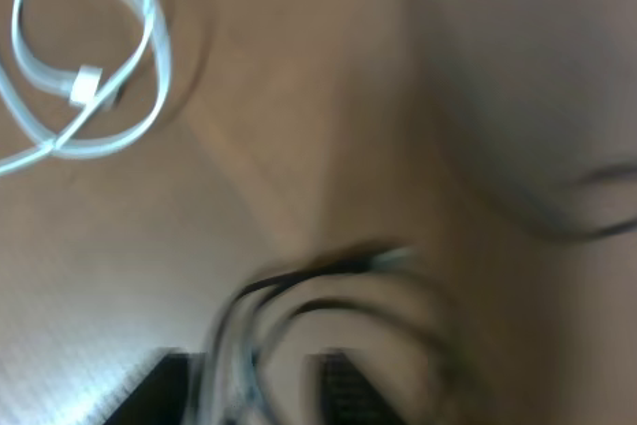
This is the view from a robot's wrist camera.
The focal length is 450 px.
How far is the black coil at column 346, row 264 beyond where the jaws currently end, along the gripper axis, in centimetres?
About 15.7 centimetres along the axis.
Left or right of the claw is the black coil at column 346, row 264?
Confirmed: right.
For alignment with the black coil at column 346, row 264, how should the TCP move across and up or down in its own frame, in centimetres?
Move the gripper 5.5 centimetres to the right and 7.2 centimetres down.
